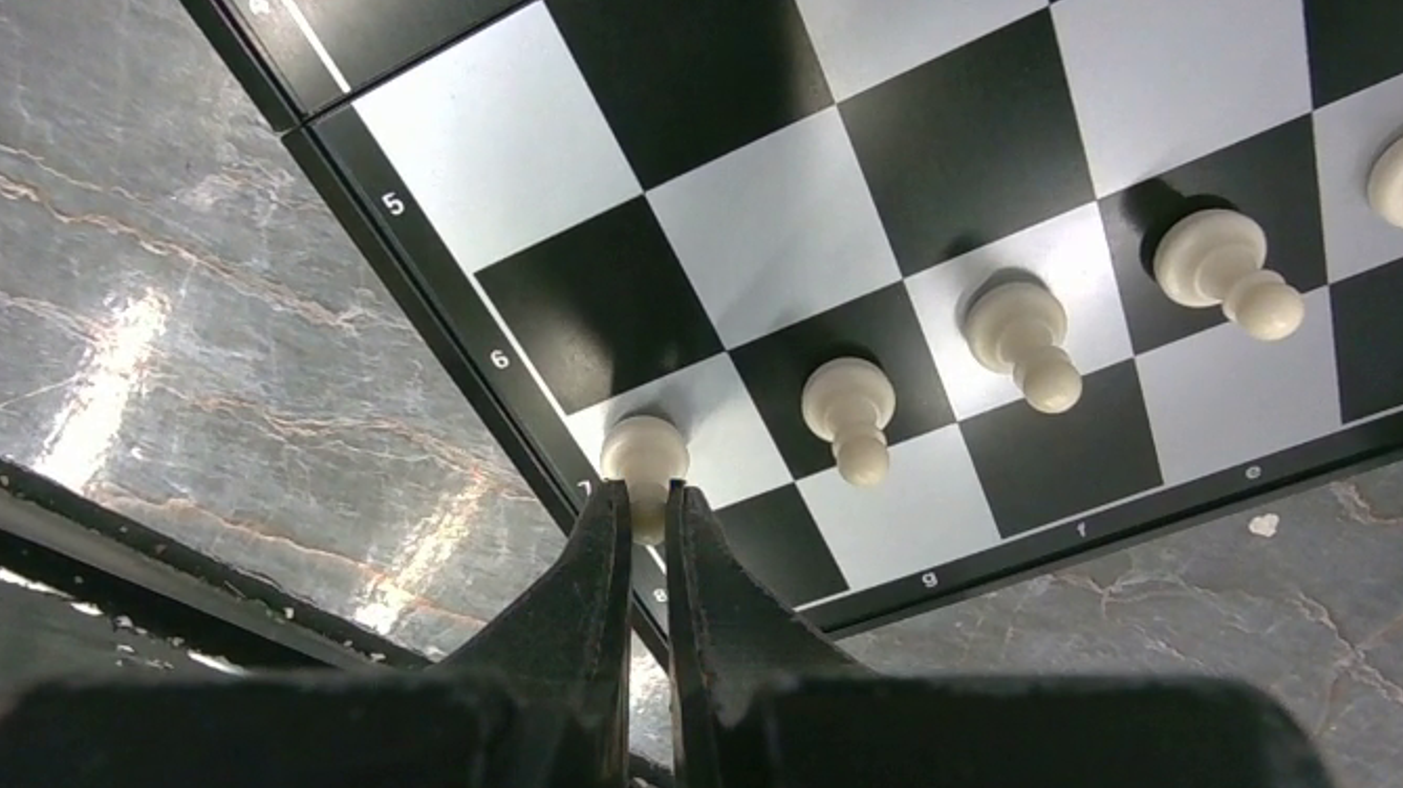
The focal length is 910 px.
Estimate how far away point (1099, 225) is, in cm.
14.2
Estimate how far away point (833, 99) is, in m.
0.132
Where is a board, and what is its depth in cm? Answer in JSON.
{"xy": [695, 124], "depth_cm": 13.4}
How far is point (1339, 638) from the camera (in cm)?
21.8
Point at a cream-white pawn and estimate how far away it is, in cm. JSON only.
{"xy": [1213, 271], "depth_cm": 13.6}
